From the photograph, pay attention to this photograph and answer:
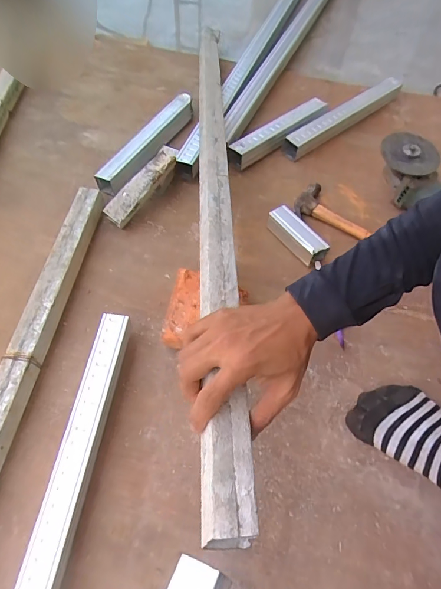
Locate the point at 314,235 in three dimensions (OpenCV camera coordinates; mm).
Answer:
(151, -95, 617)

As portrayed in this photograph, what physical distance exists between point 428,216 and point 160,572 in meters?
0.456

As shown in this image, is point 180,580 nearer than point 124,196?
Yes

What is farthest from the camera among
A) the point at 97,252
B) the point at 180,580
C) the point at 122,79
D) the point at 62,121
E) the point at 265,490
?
the point at 122,79

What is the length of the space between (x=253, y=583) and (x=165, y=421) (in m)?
0.201

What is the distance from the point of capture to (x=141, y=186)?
0.643m

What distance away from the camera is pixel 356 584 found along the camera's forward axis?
1.382 feet

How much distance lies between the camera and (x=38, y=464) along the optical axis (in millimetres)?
462

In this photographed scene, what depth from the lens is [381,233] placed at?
1.201 ft

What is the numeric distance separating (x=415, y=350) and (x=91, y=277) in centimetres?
51.0

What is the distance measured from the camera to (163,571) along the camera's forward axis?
1.367 ft

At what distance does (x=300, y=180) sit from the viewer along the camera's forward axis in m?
0.742

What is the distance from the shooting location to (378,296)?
1.156ft

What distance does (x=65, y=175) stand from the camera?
731 millimetres

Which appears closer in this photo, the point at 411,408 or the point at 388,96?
the point at 411,408

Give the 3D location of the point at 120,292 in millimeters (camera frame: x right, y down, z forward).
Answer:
(-155, -3, 595)

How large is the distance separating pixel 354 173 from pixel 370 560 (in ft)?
2.131

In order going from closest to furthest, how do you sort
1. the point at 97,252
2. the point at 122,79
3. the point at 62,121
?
the point at 97,252, the point at 62,121, the point at 122,79

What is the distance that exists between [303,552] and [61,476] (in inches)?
11.06

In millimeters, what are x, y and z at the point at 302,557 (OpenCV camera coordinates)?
(91, 293, 428)

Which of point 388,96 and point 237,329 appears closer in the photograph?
point 237,329

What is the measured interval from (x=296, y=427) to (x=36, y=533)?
12.33 inches

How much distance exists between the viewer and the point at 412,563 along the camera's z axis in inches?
16.96
